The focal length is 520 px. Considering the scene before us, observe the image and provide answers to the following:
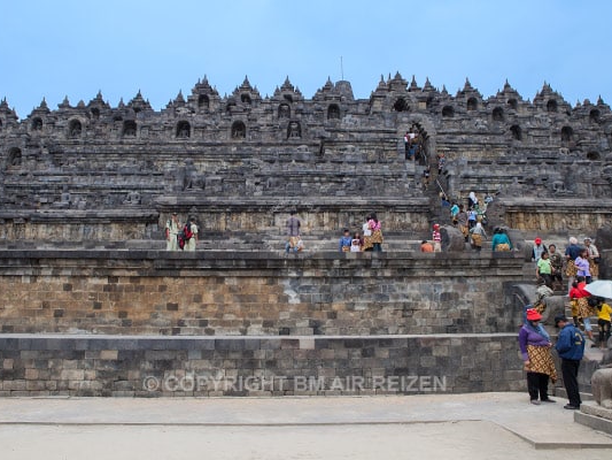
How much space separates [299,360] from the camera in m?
9.29

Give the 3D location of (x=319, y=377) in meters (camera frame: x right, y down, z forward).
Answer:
(0.24, 2.64, 9.31)

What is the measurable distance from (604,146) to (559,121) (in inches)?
197

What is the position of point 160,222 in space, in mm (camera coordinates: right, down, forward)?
(-5032, -257, 17850)

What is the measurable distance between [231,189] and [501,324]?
10349 mm

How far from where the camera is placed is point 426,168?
2324 centimetres

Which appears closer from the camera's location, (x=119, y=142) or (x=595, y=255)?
(x=595, y=255)

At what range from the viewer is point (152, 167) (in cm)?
2901

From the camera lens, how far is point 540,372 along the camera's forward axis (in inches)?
325

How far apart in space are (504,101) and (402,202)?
25843mm

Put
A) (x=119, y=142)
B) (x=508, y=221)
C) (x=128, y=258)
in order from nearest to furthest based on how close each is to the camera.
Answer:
(x=128, y=258)
(x=508, y=221)
(x=119, y=142)

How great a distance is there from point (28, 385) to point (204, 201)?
9392 millimetres

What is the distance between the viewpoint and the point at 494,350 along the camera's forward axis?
9685mm

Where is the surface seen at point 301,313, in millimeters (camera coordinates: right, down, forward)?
(-109, 1922, 12024)

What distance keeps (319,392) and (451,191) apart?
13009mm

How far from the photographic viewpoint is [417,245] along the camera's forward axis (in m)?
16.7

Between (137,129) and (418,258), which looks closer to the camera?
(418,258)

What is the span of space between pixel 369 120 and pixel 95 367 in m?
22.6

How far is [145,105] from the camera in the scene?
129 feet

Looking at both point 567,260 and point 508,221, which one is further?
point 508,221

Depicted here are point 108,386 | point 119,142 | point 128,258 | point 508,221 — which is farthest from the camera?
point 119,142

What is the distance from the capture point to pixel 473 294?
12368 millimetres

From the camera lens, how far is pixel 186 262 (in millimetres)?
11913
